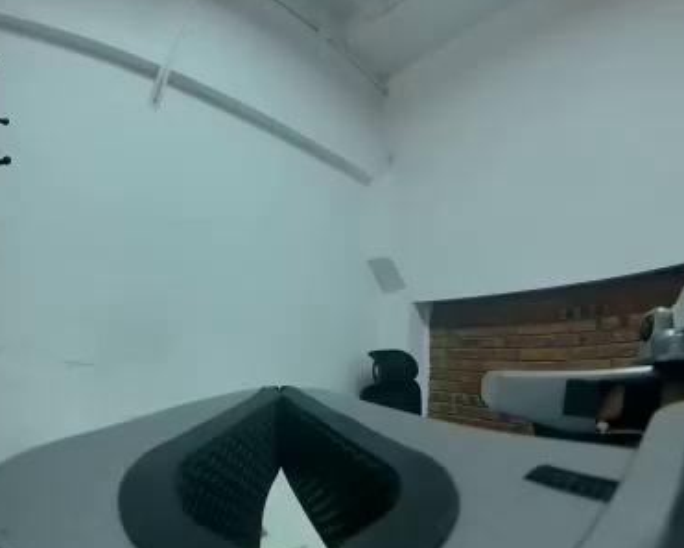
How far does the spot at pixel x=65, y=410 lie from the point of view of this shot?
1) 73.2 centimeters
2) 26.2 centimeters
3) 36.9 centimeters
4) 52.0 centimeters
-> 4) 52.0 centimeters
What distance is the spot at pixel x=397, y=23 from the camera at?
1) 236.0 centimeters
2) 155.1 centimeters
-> 2) 155.1 centimeters
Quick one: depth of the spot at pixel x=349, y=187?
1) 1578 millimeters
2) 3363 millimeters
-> 1) 1578 millimeters
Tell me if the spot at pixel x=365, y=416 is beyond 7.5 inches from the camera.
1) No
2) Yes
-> 1) No
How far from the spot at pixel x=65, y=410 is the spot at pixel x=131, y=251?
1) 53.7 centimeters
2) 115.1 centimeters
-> 1) 53.7 centimeters
